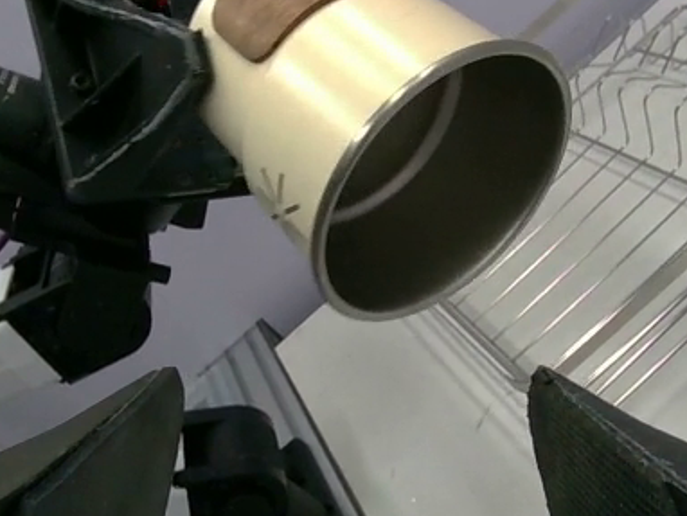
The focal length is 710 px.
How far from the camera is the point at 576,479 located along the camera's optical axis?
0.382ft

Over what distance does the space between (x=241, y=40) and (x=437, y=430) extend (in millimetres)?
439

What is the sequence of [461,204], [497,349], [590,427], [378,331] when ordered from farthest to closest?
[378,331], [497,349], [461,204], [590,427]

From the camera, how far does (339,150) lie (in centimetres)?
14.7

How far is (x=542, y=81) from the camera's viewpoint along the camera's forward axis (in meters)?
0.175

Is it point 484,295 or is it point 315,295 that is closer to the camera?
point 484,295

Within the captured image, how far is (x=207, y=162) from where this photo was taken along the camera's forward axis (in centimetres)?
26.0

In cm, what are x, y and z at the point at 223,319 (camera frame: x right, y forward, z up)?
(-13.1, 77.7, -6.8)

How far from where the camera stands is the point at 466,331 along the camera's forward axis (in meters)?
0.598

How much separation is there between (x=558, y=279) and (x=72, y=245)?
1.283ft

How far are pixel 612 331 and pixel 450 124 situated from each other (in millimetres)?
242

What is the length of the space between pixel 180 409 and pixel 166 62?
0.097 meters

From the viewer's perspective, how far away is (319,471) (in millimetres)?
594

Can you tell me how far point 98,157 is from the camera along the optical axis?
9.25 inches

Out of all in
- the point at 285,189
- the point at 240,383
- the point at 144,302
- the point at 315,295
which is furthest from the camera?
the point at 315,295

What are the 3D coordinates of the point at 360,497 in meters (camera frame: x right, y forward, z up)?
(0.014, 0.560, -0.192)

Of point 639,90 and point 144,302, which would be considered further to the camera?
point 639,90

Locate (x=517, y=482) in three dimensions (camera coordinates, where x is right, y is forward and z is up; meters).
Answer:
(0.122, 0.488, -0.158)

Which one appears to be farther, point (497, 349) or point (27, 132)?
point (497, 349)

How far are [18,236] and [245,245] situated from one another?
0.411 m

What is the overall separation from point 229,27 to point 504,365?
0.422 m

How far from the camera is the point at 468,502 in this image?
501 mm

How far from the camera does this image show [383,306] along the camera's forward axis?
0.623ft
